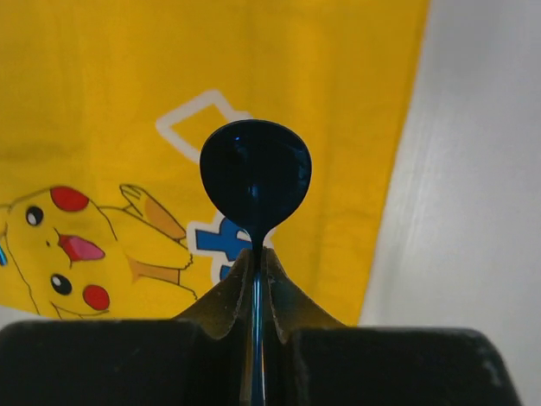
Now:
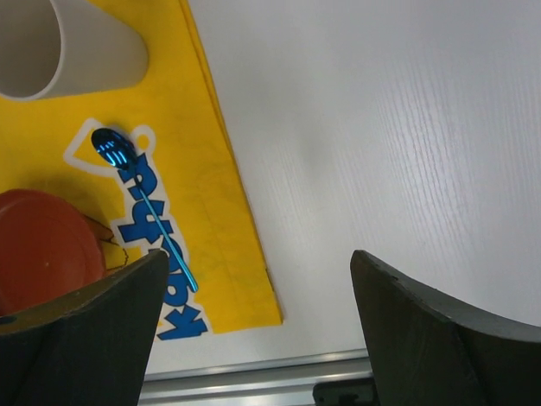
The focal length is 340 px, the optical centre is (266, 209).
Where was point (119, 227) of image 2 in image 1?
[197, 231]
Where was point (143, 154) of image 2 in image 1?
hidden
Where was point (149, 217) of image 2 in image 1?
[240, 233]
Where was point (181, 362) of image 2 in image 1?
hidden
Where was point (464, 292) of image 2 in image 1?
out of view
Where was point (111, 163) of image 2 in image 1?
hidden
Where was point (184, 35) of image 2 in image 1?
[404, 44]
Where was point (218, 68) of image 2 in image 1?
[425, 105]
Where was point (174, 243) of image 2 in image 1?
hidden
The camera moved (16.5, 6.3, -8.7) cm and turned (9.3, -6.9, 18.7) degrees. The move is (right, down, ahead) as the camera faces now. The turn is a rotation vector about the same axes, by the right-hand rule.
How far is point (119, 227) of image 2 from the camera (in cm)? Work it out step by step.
Match in image 1: (197, 231)
Lens distortion: small
Without the rotation = (197, 231) rotated by (-9.3, 6.9, -18.7) degrees = (257, 301)
Parallax in x = 257 - 119 = 138 px
Pixels from centre = 257 - 266 = -9 px
Depth = (focal length × move right - pixels from centre × move ahead) / parallax = (340 × 16.5 - (-9) × (-8.7)) / 138 = (5610 - 78.3) / 138 = 5531.7 / 138 = 40.1 cm
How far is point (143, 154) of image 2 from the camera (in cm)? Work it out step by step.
Match in image 1: hidden, so can't triangulate
Depth by eye ≈ 36.7 cm
